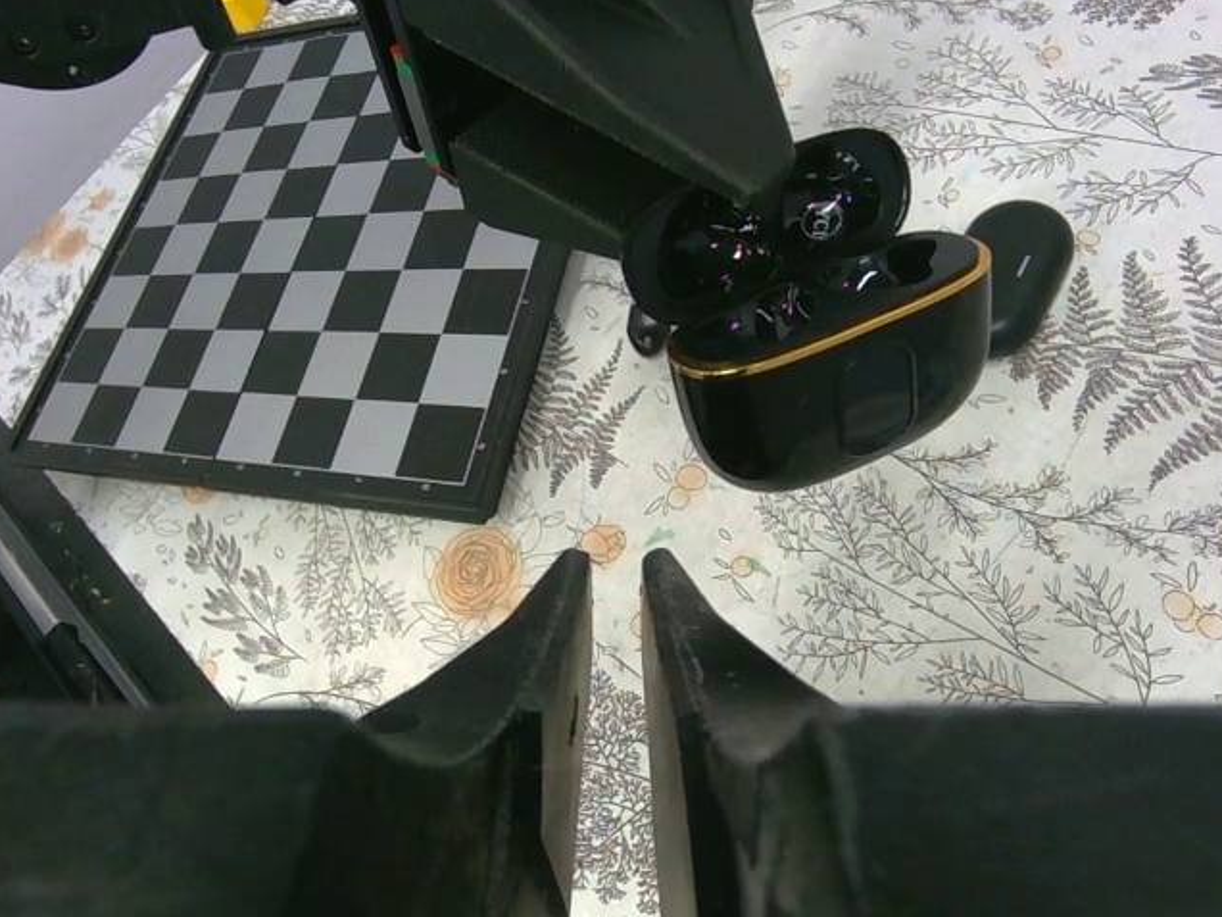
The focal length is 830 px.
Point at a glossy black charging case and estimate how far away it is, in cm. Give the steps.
Pixel: (823, 310)
Edges: (673, 369), (977, 241)
Size in the image = √((977 - 673)² + (369 - 241)²) = 330 px
Physical size ≈ 5.2 cm
Distance from the camera = focal length · physical size / size in the image = 830 · 5.2 / 330 = 13.1 cm
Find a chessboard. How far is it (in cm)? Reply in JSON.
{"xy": [302, 345], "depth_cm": 41.0}
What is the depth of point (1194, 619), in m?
0.258
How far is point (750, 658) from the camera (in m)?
0.093
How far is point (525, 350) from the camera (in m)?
0.363
